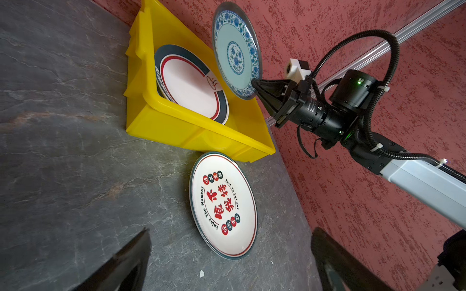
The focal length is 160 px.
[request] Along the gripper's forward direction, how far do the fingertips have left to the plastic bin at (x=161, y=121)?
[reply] 16.6 cm
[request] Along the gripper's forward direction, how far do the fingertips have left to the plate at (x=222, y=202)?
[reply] 19.7 cm
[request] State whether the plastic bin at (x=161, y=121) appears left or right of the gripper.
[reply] left
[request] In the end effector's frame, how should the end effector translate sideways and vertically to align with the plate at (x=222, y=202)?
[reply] 1.6 cm to the left and 17.0 cm down
